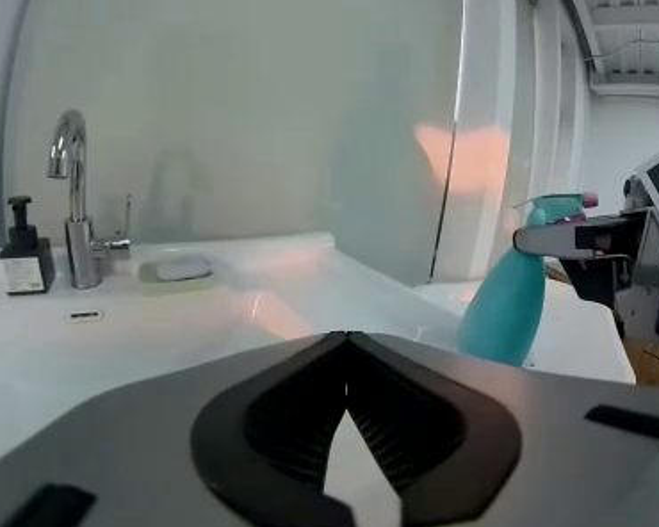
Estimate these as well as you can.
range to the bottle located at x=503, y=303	9.6 inches
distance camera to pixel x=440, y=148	39.7 inches
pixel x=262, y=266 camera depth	22.2 inches
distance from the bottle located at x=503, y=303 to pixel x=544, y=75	88.8 inches
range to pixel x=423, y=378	3.1 inches
